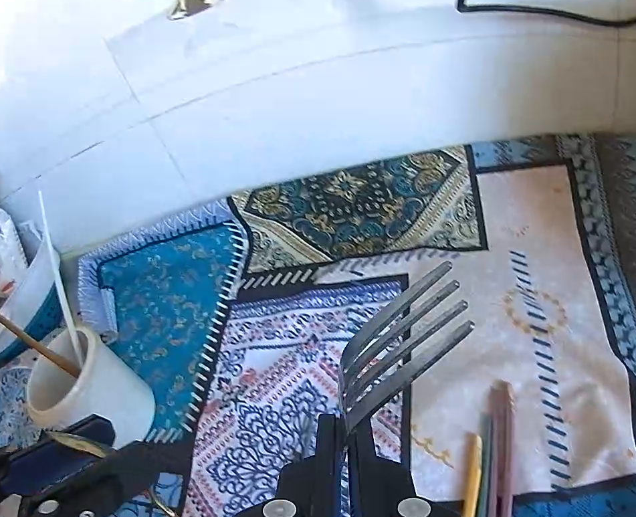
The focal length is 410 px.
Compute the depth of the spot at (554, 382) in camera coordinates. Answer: Approximately 0.246 metres.
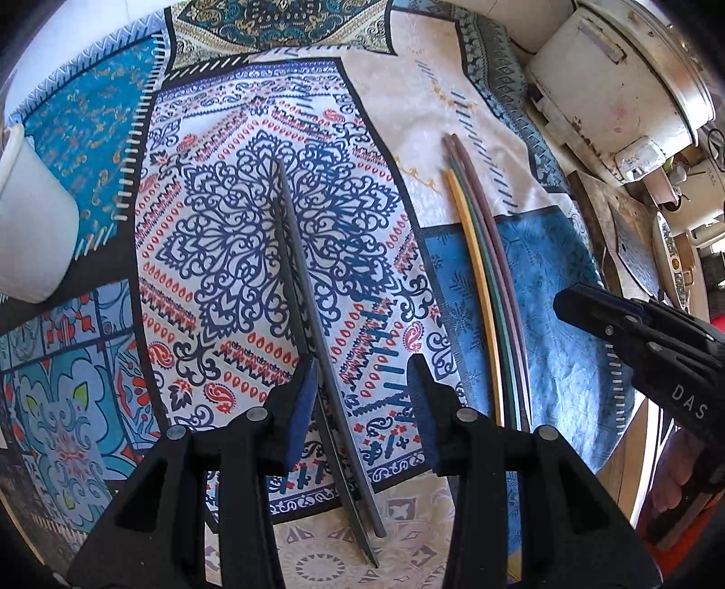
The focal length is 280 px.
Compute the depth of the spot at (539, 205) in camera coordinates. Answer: Approximately 0.204 metres.
